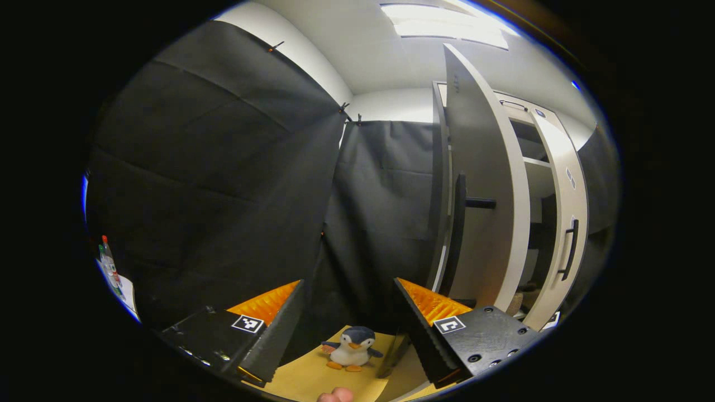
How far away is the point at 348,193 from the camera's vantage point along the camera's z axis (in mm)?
968

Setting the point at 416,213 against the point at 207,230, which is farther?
the point at 416,213

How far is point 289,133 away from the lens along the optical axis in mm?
678

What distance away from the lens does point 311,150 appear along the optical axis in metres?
0.83

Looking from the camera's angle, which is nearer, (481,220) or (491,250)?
(491,250)

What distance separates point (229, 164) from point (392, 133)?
948mm

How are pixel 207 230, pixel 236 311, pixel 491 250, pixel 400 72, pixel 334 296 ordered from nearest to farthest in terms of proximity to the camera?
pixel 236 311, pixel 491 250, pixel 207 230, pixel 334 296, pixel 400 72

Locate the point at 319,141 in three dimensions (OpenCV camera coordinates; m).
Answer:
(-0.193, -0.362, 0.871)

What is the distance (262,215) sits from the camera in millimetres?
588

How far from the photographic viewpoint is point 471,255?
0.19m

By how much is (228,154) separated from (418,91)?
2179 mm

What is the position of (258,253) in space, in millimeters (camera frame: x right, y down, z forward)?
(-359, 214, 560)

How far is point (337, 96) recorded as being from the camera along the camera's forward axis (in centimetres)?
174.3

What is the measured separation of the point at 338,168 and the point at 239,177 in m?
0.62

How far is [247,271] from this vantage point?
1.664 ft

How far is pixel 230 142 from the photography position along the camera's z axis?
441 mm

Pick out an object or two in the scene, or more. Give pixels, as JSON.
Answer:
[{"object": "bottle", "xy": [104, 259]}, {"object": "penguin plush", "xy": [352, 347]}]

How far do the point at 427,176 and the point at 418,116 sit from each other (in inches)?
45.91
